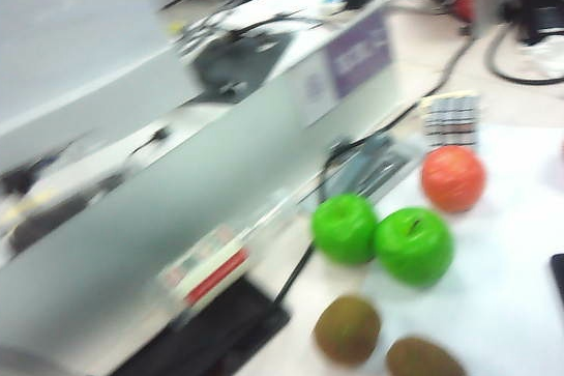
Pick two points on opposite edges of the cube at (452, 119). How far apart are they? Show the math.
True size ≈ 7.0 cm
Edges: (421, 121), (478, 118)
Size in pixels = √((478 − 421)² + (121 − 118)²) = 57 px
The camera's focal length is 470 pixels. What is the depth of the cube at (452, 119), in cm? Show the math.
Distance from the camera = focal length × true size ÷ size in pixels = 470 × 7.0 ÷ 57 = 57.7 cm
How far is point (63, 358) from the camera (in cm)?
51.8
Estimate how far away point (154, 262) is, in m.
0.544
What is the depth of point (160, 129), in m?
0.741
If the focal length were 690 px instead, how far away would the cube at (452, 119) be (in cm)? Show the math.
Distance from the camera = focal length × true size ÷ size in pixels = 690 × 7.0 ÷ 57 = 84.7 cm
